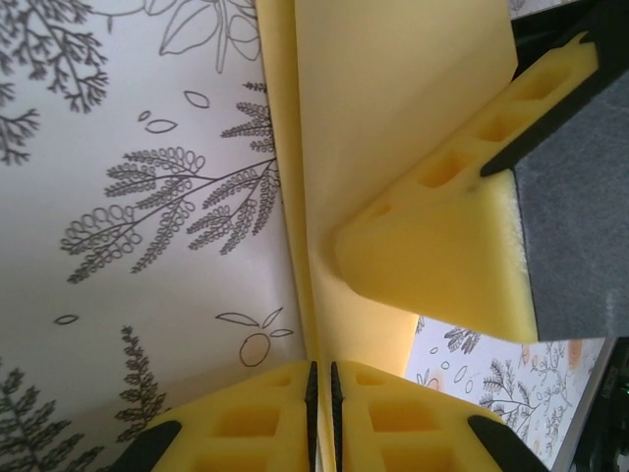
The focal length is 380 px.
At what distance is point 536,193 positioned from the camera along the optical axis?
61 mm

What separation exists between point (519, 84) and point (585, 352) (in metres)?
0.316

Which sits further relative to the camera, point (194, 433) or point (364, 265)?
point (364, 265)

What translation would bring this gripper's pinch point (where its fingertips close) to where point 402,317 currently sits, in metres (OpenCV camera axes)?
(0.023, -0.011, 0.018)

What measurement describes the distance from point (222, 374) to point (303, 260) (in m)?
0.034

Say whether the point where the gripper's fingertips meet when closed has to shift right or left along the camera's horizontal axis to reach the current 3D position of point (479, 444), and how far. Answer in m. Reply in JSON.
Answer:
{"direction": "right", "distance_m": 0.022}

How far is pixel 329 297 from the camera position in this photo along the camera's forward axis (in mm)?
97

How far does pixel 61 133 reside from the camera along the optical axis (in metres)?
0.064

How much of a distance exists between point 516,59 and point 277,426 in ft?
0.323

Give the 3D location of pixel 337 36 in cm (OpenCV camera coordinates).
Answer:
(0.5, -5.0, 9.5)

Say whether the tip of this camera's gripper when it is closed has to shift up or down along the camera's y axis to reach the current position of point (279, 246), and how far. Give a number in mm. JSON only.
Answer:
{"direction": "up", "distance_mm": 32}

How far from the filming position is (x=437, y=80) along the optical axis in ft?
0.324

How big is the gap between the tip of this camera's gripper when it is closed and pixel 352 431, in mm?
33

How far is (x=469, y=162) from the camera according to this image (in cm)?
7.1

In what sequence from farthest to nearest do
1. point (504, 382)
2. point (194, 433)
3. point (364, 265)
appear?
point (504, 382) → point (364, 265) → point (194, 433)

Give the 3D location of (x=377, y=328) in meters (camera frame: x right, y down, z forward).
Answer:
(0.017, 0.026, 0.107)

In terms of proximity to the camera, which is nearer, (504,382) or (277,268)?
(277,268)

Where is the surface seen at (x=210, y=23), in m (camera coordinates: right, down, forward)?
(-0.023, -0.046, 0.082)

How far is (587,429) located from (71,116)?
0.405 metres

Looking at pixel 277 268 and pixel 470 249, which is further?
pixel 277 268

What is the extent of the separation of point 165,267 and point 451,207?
0.184 ft

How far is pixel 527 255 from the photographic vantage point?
0.064m

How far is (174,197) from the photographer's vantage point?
0.256 feet

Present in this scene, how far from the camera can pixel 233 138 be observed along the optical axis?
8.7cm

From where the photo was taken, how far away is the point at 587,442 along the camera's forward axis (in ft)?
1.005

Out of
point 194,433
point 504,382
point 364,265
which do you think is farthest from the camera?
point 504,382

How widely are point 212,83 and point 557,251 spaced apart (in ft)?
0.248
